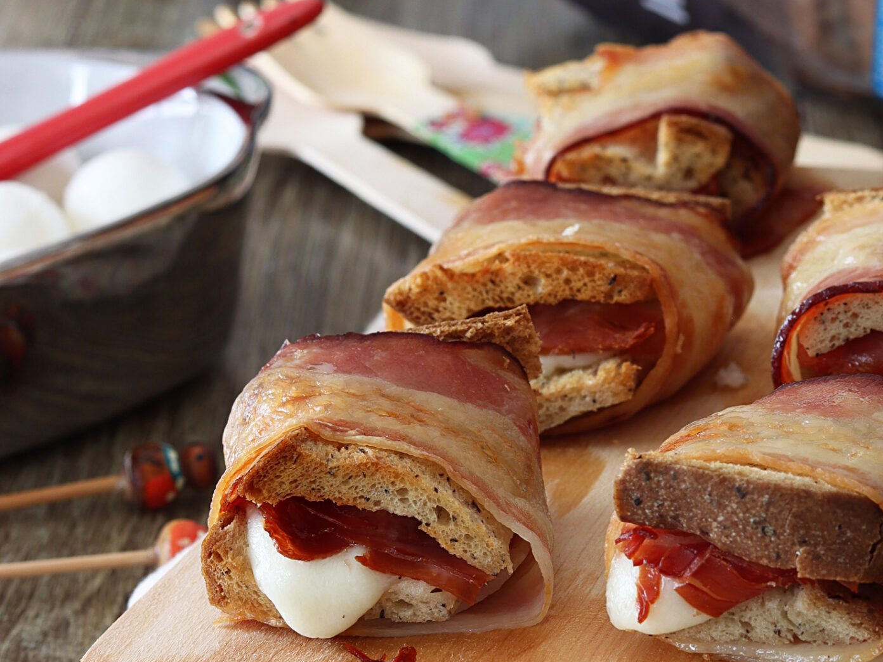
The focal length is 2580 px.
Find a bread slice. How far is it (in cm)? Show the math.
Pixel: (368, 491)
Endpoints: (205, 537), (504, 524)
Apparent size = √((504 - 205)² + (537 - 524)²) = 299 px
Physical size ≈ 6.4 cm
Depth = focal length · physical size / apparent size = 2580 · 6.4 / 299 = 55.2 cm
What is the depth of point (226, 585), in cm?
55.9
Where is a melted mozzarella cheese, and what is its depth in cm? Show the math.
Pixel: (314, 584)
Endpoints: (247, 553), (374, 607)
Apparent size = √((374 - 247)² + (607 - 553)²) = 138 px
Physical size ≈ 2.9 cm
Depth = focal length · physical size / apparent size = 2580 · 2.9 / 138 = 54.2 cm
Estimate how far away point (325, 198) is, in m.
0.863
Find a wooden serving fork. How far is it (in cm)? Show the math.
Pixel: (405, 84)
Endpoints: (216, 9), (528, 129)
Apparent size = √((528 - 216)² + (129 - 9)²) = 334 px
Physical size ≈ 11.8 cm
Depth = focal length · physical size / apparent size = 2580 · 11.8 / 334 = 91.1 cm
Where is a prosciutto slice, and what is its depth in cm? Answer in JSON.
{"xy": [874, 468], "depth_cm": 53.8}
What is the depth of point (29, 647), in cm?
62.9
